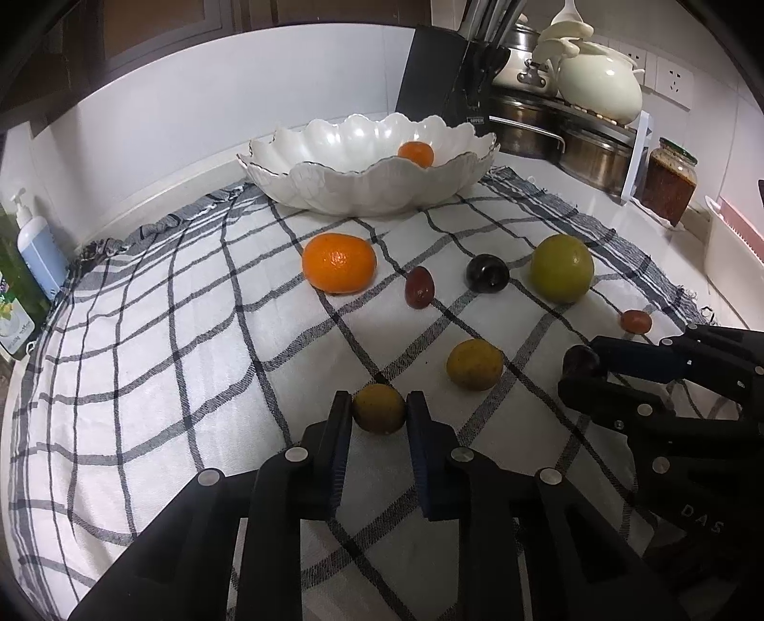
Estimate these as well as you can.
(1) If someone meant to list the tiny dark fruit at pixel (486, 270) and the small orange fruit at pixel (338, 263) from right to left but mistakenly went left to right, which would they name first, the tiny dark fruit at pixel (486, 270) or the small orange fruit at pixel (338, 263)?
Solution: the small orange fruit
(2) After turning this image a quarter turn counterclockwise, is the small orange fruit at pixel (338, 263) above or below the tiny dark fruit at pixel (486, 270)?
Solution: below
